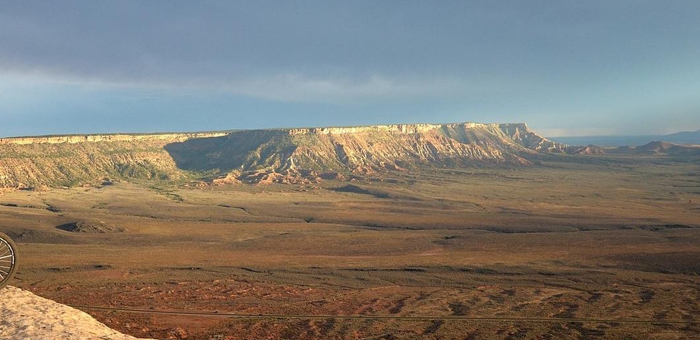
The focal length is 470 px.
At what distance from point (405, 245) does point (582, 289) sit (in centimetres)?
2050

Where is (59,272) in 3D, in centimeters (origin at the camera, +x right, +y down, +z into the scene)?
(-1737, 615, 2675)

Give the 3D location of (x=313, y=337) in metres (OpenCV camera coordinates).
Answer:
(-1.05, 4.62, 13.10)

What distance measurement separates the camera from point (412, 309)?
19589 millimetres

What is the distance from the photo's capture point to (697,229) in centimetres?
5726

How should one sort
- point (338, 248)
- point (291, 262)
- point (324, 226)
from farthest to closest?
1. point (324, 226)
2. point (338, 248)
3. point (291, 262)

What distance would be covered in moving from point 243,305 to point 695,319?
17.4m

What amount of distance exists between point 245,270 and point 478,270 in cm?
1569

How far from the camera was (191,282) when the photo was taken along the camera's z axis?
2357 centimetres

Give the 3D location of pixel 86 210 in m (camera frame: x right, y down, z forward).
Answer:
(-41.51, 6.51, 70.69)

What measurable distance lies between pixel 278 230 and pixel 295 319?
4147 cm

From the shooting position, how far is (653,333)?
1653cm

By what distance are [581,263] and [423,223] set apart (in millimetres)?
29233

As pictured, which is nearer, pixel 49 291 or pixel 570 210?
pixel 49 291

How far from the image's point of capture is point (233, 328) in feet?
43.0

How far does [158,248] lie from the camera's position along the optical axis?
40.8 metres

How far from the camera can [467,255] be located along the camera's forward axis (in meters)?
40.5

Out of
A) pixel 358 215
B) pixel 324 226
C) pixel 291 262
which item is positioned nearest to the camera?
pixel 291 262

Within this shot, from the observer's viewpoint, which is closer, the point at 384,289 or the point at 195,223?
the point at 384,289

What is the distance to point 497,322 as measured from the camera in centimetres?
1717

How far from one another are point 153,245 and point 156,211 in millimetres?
32534

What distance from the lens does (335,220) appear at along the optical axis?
67.9 m
